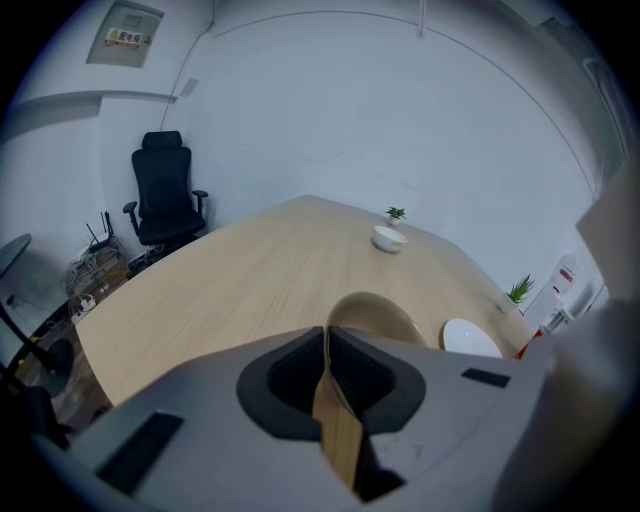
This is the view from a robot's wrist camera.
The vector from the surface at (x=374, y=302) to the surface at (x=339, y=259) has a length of eighteen centimetres.
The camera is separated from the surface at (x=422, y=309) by twenty-three centimetres.
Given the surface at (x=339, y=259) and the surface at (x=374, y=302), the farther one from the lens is the surface at (x=339, y=259).
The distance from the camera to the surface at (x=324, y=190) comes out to ninety-one centimetres.
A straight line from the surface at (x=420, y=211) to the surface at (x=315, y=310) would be ninety-five centimetres long.
